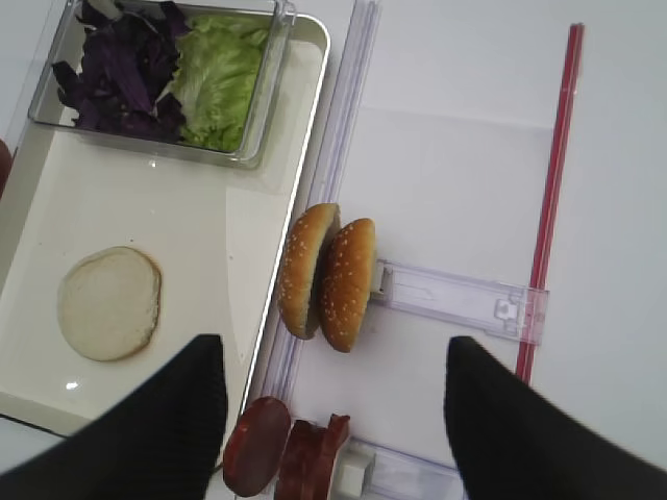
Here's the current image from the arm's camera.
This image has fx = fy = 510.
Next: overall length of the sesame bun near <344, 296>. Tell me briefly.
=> Somewhere around 3.3 inches.
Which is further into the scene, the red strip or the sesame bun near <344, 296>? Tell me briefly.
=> Farther: the red strip
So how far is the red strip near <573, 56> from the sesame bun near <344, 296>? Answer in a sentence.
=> My estimate is 10.4 inches.
